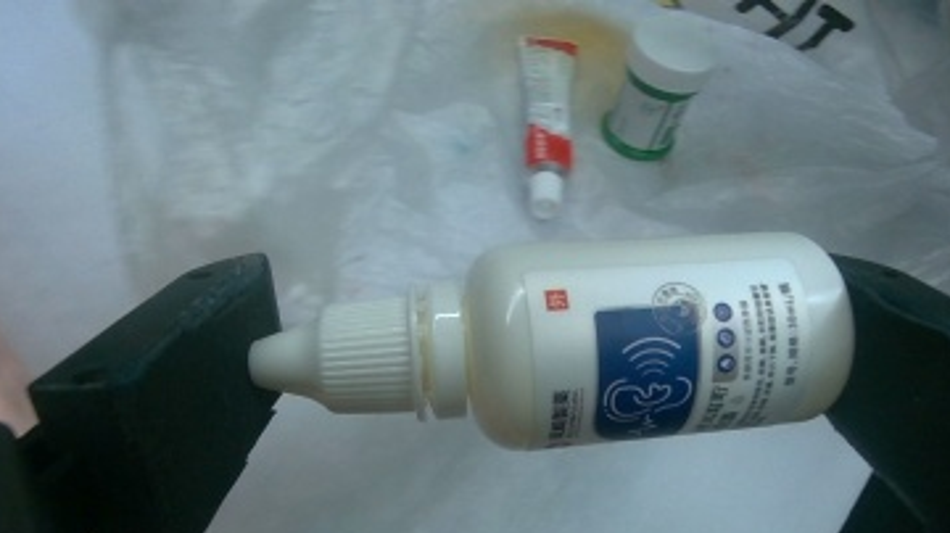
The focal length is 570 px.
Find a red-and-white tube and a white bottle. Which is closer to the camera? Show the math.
Red-and-white tube: at (550, 54), depth: about 30.5 cm
White bottle: at (605, 341), depth: about 7.0 cm
Comparison: 7.0 < 30.5
Answer: white bottle
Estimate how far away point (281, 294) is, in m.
0.221
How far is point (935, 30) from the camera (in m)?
0.214
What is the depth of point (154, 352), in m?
0.064
